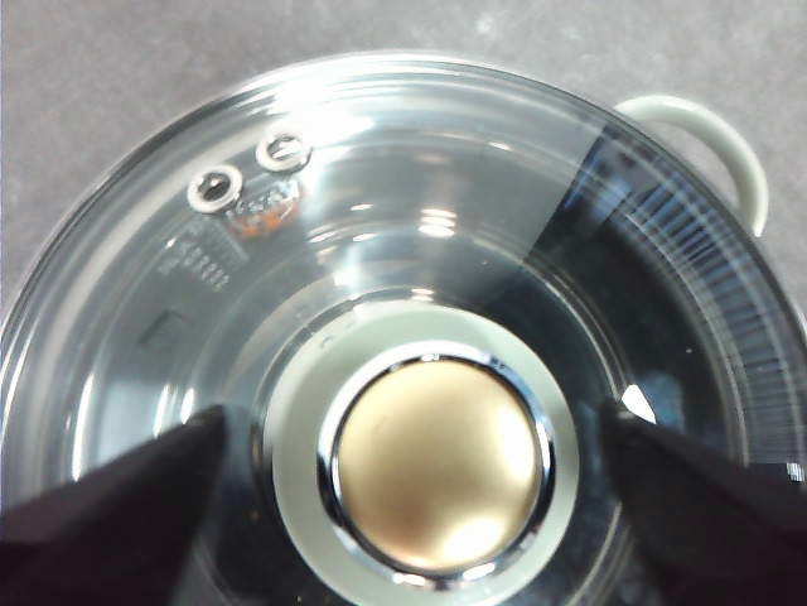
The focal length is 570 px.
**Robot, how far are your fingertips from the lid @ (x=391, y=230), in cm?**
Something like 7.2 centimetres.

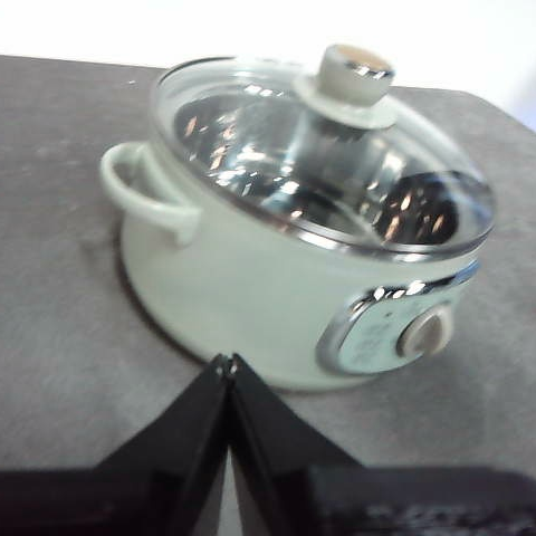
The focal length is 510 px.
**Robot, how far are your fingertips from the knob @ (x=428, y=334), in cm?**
Something like 20.7 centimetres.

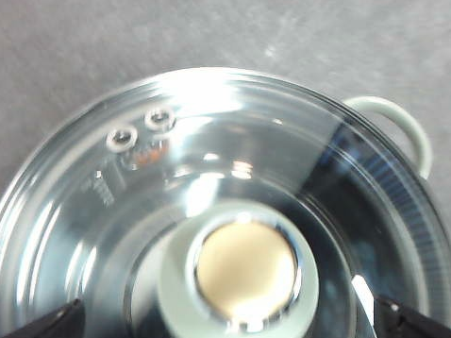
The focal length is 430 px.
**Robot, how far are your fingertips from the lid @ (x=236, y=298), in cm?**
Something like 3.0 centimetres.

